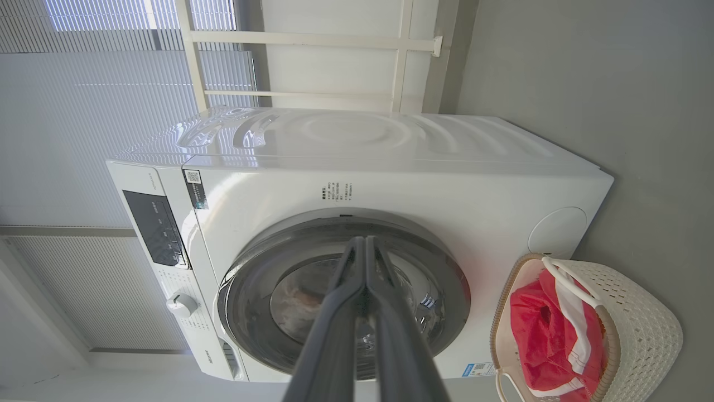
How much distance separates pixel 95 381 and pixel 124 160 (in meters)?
2.163

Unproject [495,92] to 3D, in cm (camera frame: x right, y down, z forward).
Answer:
(39.7, -31.1, 77.4)

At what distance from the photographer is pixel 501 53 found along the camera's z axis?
74.7 centimetres

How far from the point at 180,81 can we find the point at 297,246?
1.051m

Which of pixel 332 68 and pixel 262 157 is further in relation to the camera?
pixel 332 68

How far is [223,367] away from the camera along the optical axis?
638mm

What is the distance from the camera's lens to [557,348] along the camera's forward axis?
38.1cm

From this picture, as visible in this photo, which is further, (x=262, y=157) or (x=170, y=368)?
(x=170, y=368)

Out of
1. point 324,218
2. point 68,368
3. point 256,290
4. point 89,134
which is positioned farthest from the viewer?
point 68,368

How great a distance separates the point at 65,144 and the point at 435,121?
1568 mm

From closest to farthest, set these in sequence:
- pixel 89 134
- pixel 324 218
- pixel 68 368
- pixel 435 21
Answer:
pixel 324 218 → pixel 435 21 → pixel 89 134 → pixel 68 368

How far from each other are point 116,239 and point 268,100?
1.105 m

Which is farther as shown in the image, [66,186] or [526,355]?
[66,186]

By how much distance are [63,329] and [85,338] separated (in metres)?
0.164

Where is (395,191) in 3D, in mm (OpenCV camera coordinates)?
(57, -14, 407)

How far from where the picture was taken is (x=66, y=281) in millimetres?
1474

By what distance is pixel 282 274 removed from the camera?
464 mm

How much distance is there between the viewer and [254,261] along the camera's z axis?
0.413 m

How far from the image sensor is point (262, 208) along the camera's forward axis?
0.416 meters

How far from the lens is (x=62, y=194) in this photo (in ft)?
4.115

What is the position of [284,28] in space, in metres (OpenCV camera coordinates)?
(-0.266, -0.630, 0.975)

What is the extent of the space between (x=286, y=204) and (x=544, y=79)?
0.621 m

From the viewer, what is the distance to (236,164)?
393 millimetres
